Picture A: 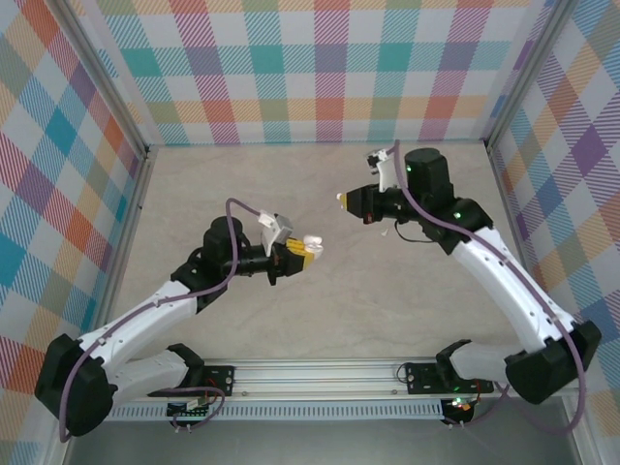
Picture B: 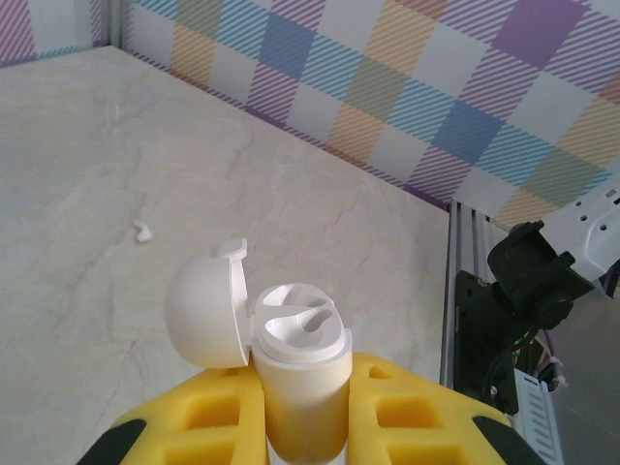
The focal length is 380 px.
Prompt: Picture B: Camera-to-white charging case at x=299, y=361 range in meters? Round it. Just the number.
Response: 0.07

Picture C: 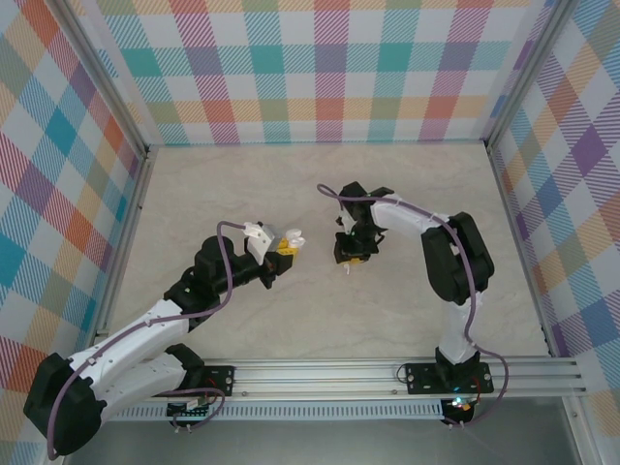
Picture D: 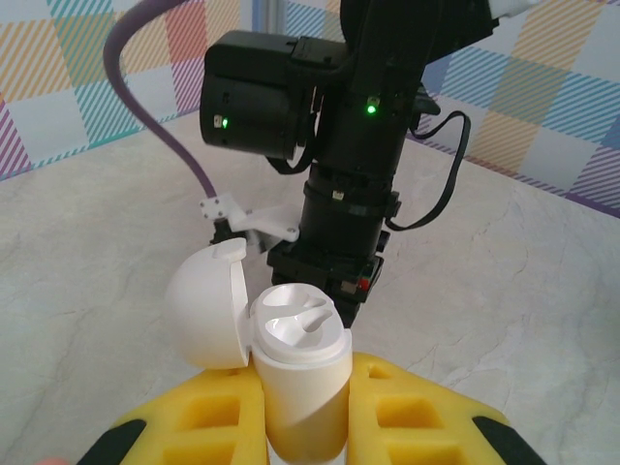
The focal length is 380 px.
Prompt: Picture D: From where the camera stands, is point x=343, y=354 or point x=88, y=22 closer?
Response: point x=343, y=354

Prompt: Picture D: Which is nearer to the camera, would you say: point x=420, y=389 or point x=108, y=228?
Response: point x=420, y=389

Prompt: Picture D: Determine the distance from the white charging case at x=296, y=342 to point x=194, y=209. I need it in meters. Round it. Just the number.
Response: 0.43

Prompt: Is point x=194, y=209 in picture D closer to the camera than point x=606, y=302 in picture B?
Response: Yes.

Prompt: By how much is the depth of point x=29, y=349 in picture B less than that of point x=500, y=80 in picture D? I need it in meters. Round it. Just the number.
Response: 0.33

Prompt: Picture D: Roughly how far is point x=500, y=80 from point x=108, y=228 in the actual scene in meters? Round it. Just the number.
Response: 0.63

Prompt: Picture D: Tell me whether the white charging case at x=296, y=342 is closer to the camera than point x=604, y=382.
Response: Yes.

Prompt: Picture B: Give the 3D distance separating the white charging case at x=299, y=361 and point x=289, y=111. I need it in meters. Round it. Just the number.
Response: 0.71

